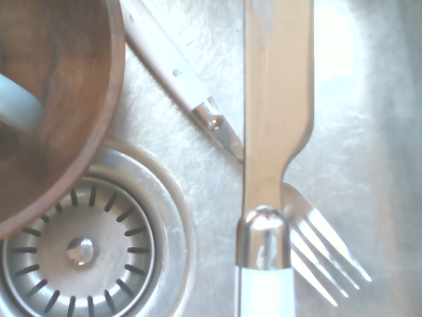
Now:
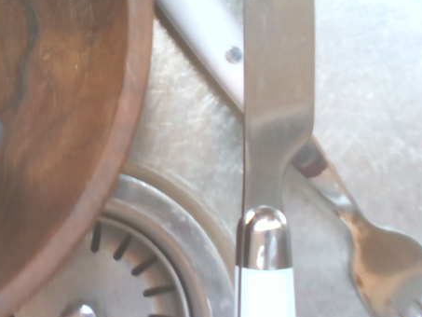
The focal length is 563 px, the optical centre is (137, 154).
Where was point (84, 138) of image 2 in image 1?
[86, 120]
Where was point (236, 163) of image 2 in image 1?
[182, 141]
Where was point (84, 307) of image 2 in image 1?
[84, 241]
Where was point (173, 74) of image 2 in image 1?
[142, 84]
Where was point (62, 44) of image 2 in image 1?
[72, 65]
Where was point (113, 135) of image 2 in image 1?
[102, 111]
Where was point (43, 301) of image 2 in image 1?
[57, 237]
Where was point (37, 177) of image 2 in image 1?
[57, 146]
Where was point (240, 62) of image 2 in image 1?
[181, 76]
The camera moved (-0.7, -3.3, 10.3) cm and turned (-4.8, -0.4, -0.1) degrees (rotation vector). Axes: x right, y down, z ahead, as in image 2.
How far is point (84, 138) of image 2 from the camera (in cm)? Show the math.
Match in image 1: (86, 120)
Lens distortion: small
Without the rotation = (86, 120) rotated by (4.8, 0.4, 0.1) degrees = (90, 72)
Shift in y = 72 − 138 = -66 px
Pixels from centre = 72 − 154 = -82 px
Depth = (focal length × move down − pixels from centre × move ahead) / shift = (563 × (-3.3) − (-82) × 10.3) / (-66) = (-1857.9 − (-844.6)) / (-66) = -1013.3 / (-66) = 15.4 cm
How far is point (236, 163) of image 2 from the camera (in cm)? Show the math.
Match in image 1: (182, 141)
Lens distortion: small
Without the rotation = (182, 141) rotated by (4.8, 0.4, 0.1) degrees = (186, 94)
Shift in y = 94 − 163 = -69 px
Pixels from centre = 94 − 154 = -60 px
Depth = (focal length × move down − pixels from centre × move ahead) / shift = (563 × (-3.3) − (-60) × 10.3) / (-69) = (-1857.9 − (-618)) / (-69) = -1239.9 / (-69) = 18.0 cm
